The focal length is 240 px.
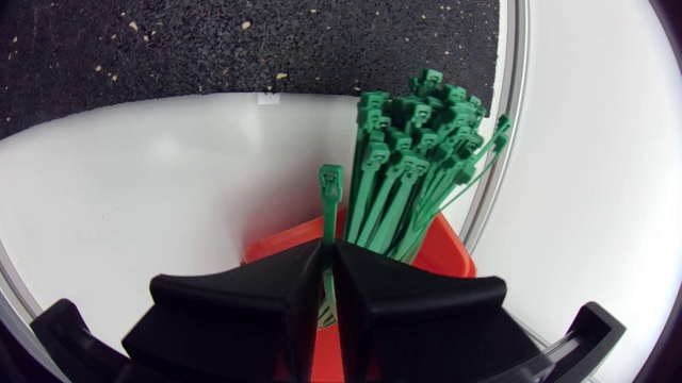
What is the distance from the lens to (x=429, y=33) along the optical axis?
176 mm

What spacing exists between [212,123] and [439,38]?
0.208 metres

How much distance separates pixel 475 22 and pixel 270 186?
29.1 cm

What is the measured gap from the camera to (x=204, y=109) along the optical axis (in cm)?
12.5

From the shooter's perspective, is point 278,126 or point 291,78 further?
point 278,126

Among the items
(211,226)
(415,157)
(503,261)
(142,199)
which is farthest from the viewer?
(503,261)

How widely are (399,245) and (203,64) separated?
0.150 m

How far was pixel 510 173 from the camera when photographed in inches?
14.79

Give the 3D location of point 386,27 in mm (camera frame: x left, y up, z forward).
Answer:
(-42, 114, 153)

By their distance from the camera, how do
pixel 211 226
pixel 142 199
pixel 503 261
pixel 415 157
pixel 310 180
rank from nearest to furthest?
pixel 415 157 → pixel 142 199 → pixel 211 226 → pixel 310 180 → pixel 503 261

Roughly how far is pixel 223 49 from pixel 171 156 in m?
0.071

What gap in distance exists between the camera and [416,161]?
3.81 inches

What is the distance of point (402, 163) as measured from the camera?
0.096 meters

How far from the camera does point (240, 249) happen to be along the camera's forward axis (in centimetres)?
18.0

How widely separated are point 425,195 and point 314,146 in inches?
3.62

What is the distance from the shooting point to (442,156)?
0.098 metres

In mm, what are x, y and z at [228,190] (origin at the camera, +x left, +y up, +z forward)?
(70, -8, 156)

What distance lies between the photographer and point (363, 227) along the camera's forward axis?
12.0cm

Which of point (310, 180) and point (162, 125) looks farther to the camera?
point (310, 180)

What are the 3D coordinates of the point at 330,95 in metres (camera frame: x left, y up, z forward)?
(0.000, 0.060, 0.166)

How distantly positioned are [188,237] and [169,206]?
1.15 inches

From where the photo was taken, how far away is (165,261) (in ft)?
0.482

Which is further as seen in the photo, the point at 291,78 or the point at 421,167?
the point at 291,78
